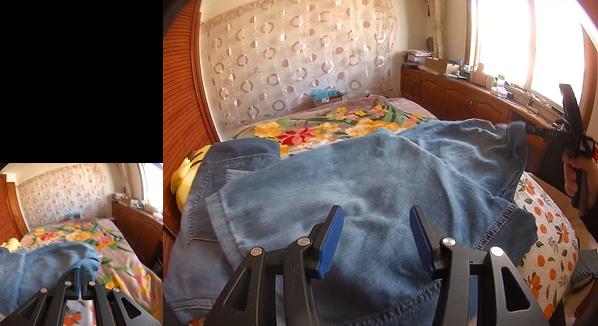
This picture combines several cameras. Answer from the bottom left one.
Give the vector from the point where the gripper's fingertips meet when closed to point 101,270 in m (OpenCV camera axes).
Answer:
(0.131, 0.120, 0.342)

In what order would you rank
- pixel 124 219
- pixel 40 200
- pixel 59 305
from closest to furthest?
pixel 59 305, pixel 124 219, pixel 40 200

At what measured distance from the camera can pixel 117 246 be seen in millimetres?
650

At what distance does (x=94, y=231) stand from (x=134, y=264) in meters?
0.61

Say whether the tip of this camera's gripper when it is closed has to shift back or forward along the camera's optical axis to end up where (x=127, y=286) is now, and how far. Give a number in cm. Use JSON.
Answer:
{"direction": "forward", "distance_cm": 20.7}

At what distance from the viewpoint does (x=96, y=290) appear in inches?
2.57

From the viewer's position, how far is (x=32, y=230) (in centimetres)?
125.3

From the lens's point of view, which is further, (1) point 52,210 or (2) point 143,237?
(1) point 52,210

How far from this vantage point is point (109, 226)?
1.03 m

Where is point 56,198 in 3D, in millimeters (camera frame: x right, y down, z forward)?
(-597, -1123, 1610)

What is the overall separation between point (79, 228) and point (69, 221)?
0.35 metres

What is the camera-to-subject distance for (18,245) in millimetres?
811

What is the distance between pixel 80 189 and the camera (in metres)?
1.53

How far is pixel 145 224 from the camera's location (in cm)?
79.6

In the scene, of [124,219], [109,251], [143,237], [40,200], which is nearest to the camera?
[109,251]

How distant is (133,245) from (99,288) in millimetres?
1404

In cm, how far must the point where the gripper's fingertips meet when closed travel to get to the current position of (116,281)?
36.0

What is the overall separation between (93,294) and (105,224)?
1121 millimetres

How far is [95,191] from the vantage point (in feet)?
5.03

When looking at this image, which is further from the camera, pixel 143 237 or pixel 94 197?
pixel 94 197

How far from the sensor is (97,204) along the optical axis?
66.76 inches

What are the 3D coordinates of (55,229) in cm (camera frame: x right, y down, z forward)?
(-38.5, -22.8, 114.2)

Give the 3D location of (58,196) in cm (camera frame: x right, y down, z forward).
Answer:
(-52.7, -116.0, 159.4)

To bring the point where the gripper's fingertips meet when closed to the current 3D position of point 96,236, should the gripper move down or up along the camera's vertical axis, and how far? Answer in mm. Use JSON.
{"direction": "up", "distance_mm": 133}

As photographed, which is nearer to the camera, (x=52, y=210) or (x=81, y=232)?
(x=81, y=232)

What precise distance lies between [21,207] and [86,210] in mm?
1831

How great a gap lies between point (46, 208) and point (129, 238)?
6.537ft
